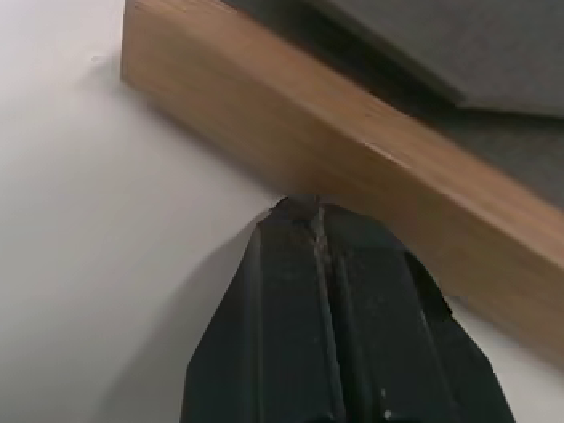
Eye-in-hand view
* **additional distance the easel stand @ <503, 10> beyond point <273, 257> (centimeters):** 3
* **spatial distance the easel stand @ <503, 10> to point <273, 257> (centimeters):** 6
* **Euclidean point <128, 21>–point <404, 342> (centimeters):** 6
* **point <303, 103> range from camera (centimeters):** 9
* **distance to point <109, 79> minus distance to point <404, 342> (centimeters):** 4
